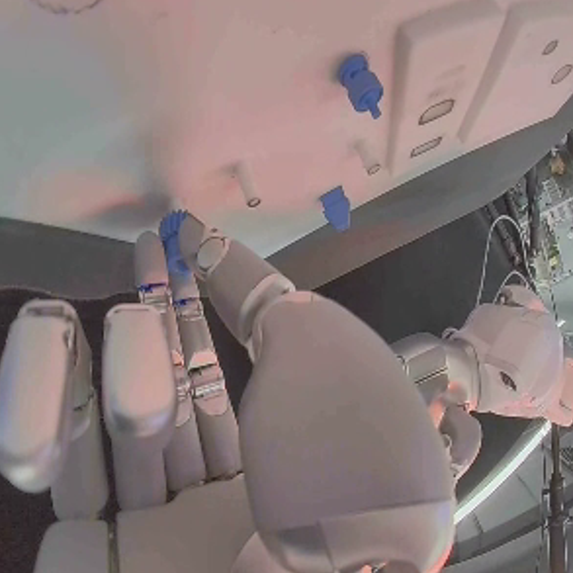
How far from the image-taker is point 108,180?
93mm

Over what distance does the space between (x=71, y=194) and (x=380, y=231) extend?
0.39m

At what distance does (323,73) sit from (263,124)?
31mm

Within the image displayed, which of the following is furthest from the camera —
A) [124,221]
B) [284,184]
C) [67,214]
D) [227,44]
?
[284,184]

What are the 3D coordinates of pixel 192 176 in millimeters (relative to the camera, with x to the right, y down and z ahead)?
(-44, -43, 119)

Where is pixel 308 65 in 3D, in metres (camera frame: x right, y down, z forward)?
(0.010, -0.067, 0.089)

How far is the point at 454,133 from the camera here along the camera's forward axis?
16.9 cm

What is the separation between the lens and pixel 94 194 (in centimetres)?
9.4

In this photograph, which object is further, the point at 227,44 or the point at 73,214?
the point at 73,214

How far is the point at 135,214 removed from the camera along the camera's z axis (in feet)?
0.40

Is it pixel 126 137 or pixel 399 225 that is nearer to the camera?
pixel 126 137

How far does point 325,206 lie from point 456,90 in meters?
0.11

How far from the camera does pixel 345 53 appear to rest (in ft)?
0.29

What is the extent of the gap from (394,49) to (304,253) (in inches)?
9.54

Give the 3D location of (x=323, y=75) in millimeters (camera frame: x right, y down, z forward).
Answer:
(16, -69, 96)

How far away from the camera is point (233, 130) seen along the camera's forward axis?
0.10 meters

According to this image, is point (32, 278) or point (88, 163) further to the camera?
point (32, 278)

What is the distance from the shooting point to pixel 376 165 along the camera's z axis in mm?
149

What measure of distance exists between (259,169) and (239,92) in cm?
5.0

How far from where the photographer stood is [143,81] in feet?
0.22

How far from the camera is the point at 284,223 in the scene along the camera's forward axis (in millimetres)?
220

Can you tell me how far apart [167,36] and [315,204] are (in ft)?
0.53

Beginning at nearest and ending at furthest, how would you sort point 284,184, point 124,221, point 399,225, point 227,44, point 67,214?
point 227,44, point 67,214, point 124,221, point 284,184, point 399,225
